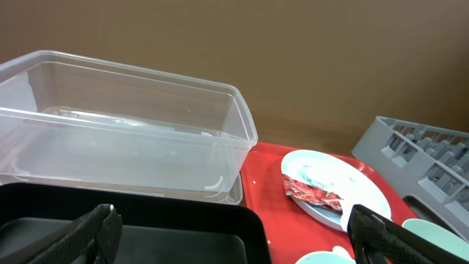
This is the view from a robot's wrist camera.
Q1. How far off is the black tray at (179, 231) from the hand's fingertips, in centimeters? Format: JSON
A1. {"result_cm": 20.1}

